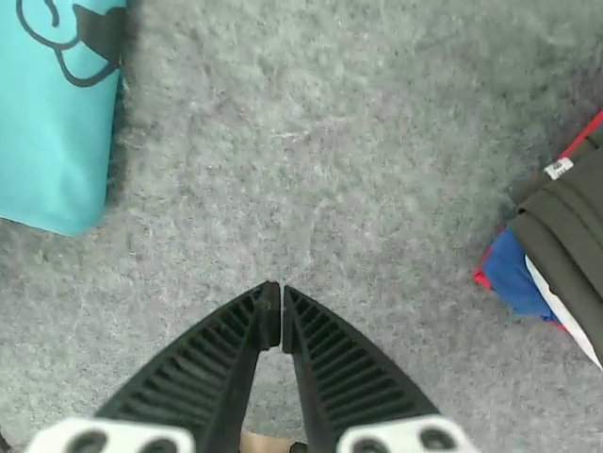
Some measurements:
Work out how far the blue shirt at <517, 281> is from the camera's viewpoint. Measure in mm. 223 millimetres.
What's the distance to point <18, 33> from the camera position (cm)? 17.6 centimetres.
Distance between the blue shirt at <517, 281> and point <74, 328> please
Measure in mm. 253 millimetres.
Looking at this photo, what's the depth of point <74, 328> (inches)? 10.0 inches.
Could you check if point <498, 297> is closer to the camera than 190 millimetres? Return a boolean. False
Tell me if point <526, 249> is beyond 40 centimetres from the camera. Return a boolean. False
